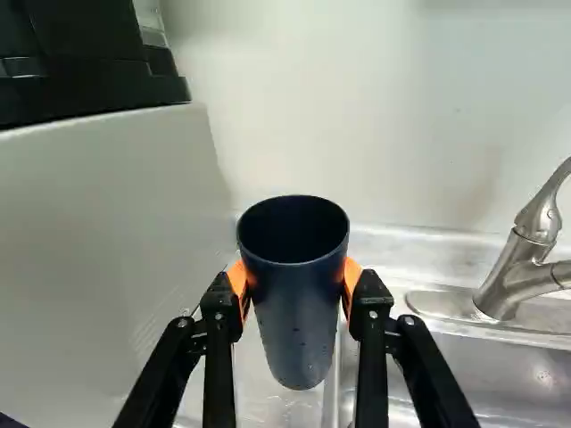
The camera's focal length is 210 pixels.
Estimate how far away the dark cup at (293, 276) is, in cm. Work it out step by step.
Physical span ≈ 13.9 cm
Opposite edges: (293, 195), (293, 388)
Apparent span = 388 - 195 = 193 px
Distance from the camera = focal length * physical span / apparent span = 210 * 13.9 / 193 = 15.1 cm
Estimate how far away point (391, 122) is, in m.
0.341
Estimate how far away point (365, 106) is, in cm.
33.9
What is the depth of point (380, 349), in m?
0.103
